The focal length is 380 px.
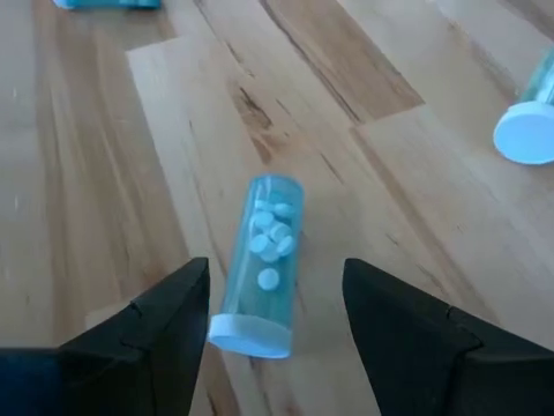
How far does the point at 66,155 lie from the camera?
0.172 m

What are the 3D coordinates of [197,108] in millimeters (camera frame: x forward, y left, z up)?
(188, 40, 51)

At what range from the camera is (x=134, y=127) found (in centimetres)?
18.1

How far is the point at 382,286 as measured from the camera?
8.8cm

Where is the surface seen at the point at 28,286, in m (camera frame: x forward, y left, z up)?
(0.139, 0.098, -0.031)

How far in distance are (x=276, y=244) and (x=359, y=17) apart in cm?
16.4

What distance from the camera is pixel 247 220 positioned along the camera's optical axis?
137 mm

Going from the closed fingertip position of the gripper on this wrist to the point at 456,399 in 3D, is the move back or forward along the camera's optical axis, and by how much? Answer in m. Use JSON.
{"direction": "back", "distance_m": 0.048}

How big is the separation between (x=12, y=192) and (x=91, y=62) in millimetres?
89

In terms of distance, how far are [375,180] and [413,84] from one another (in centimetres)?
6.6

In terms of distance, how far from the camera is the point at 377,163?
17.2cm

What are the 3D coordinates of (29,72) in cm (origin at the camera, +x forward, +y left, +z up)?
(20.1, 14.1, 7.7)

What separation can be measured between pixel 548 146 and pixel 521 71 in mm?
65

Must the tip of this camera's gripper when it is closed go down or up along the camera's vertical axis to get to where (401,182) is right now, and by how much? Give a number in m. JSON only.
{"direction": "up", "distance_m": 0.031}

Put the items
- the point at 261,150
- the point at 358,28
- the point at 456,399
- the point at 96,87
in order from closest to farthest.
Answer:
1. the point at 456,399
2. the point at 261,150
3. the point at 96,87
4. the point at 358,28

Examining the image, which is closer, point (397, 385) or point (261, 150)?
point (397, 385)

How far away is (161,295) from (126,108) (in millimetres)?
141

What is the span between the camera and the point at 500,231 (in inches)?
6.11

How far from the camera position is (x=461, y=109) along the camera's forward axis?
189 mm

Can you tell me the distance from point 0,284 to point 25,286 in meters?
0.011

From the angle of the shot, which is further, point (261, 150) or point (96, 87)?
point (96, 87)

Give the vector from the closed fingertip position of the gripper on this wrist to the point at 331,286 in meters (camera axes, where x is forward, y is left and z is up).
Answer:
(0.033, -0.018, -0.009)

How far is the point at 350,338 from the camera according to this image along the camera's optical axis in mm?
133

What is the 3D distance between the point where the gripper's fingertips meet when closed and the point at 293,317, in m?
0.033

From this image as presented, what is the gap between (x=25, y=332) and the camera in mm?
130

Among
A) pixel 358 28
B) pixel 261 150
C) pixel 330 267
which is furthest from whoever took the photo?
pixel 358 28

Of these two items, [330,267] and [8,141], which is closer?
[330,267]
